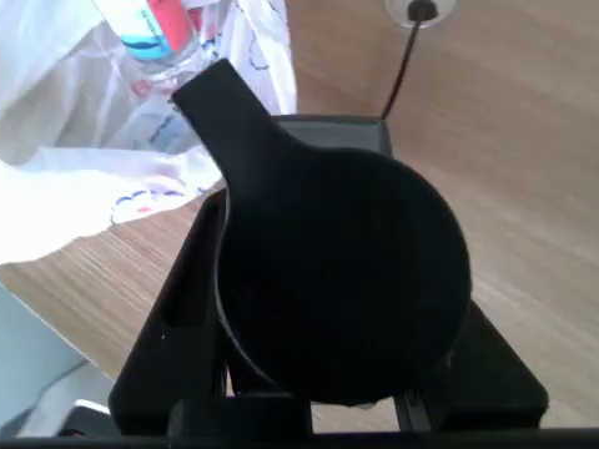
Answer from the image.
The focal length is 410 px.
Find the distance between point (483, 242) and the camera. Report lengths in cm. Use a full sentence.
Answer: The z-distance from the camera to point (483, 242) is 31 cm.
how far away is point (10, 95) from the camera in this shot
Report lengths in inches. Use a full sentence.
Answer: Point (10, 95) appears at a camera distance of 14 in.
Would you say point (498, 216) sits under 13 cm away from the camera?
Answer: no
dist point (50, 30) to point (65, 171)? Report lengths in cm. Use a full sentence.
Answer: The real-world distance between point (50, 30) and point (65, 171) is approximately 18 cm.
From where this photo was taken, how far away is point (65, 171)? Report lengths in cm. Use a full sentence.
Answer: Along the camera's viewing axis, point (65, 171) is 27 cm out.
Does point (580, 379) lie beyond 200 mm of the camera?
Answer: yes
